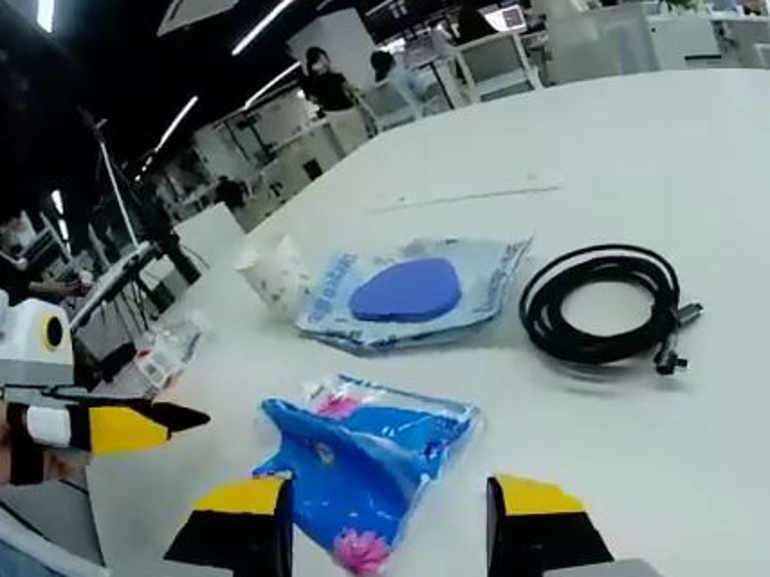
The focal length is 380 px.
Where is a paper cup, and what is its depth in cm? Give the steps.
Position in the image: (275, 271)
Opposite edges: (258, 293), (301, 258)
Size in pixels = √((301 - 258)² + (293 - 258)²) = 55 px
Actual size ≈ 5.9 cm
Distance = focal length × actual size / size in pixels = 380 × 5.9 / 55 = 40.8 cm
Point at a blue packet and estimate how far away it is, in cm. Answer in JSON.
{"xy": [366, 446], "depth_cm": 19.3}
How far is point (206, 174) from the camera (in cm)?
498.8
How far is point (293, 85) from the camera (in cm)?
484.2
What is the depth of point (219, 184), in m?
4.98
